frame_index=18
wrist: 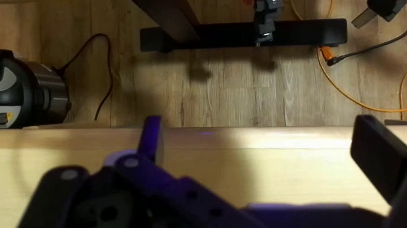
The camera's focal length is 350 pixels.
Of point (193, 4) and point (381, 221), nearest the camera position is point (381, 221).
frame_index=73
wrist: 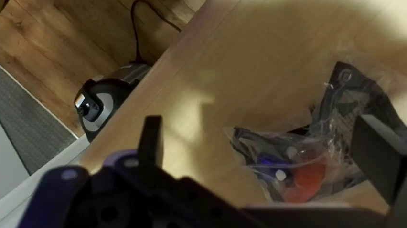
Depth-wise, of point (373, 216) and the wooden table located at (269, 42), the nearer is point (373, 216).
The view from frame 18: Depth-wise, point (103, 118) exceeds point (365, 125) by 113.9 centimetres.
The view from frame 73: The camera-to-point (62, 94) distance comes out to 148.5 centimetres.
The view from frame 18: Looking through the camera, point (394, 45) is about 118.2 centimetres away.
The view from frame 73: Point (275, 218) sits 9.5 centimetres from the camera.
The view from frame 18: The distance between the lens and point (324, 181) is 43.6 centimetres.
